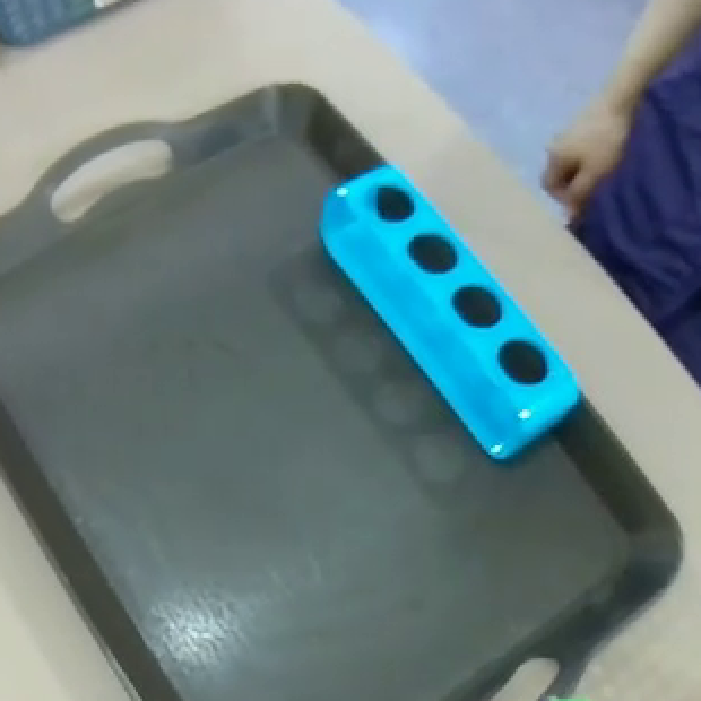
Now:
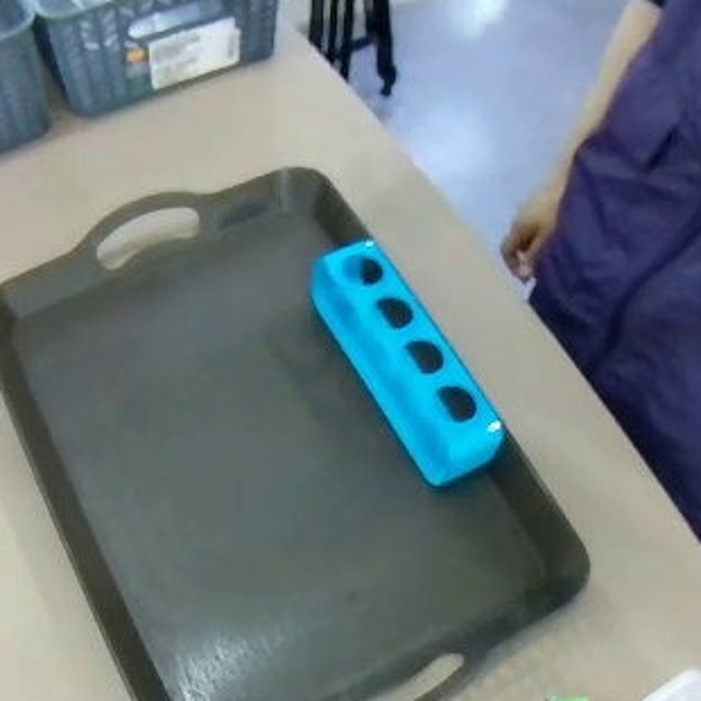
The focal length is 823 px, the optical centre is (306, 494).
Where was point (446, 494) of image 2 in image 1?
[511, 468]
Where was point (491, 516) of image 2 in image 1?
[566, 491]
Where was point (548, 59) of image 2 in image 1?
out of view
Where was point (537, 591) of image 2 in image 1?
[623, 574]
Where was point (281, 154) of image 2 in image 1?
[257, 68]
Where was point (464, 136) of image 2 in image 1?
[406, 47]
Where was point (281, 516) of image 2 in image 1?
[318, 511]
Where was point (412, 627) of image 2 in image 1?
[488, 630]
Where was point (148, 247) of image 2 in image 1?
[112, 191]
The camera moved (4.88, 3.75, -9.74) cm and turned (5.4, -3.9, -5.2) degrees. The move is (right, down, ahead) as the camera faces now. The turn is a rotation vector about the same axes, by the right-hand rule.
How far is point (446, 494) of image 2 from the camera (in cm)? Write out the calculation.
Match in image 1: (511, 468)
Lens distortion: small
Corrected for the turn = (511, 468) rotated by (-5.4, 3.9, 5.2) degrees = (570, 568)
Disparity in x = 570 - 446 = 124 px
Pixels from centre = 570 - 306 = 264 px
Depth = (focal length × move right - pixels from centre × move ahead) / disparity = (823 × 4.88 - 264 × (-9.74)) / 124 = (4016.24 - (-2571.36)) / 124 = 6587.6 / 124 = 53.1 cm
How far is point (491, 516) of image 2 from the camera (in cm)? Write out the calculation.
Match in image 1: (566, 491)
Lens distortion: too large to triangulate
Estimated depth ≈ 52.8 cm
